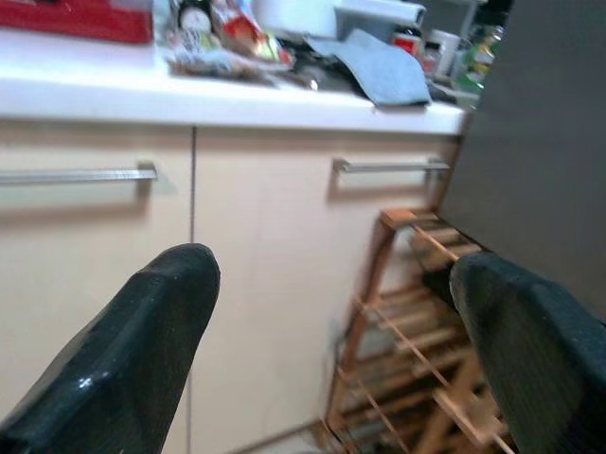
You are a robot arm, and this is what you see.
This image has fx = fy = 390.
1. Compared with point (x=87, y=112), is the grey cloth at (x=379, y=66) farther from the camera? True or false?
true
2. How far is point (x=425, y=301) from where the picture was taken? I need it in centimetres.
about 70.0 centimetres
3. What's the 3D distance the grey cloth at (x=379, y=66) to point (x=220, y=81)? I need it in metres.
about 0.222 metres
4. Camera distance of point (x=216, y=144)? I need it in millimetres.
about 445 millimetres
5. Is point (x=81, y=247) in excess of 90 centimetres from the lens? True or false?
false
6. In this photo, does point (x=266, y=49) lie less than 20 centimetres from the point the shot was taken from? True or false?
false
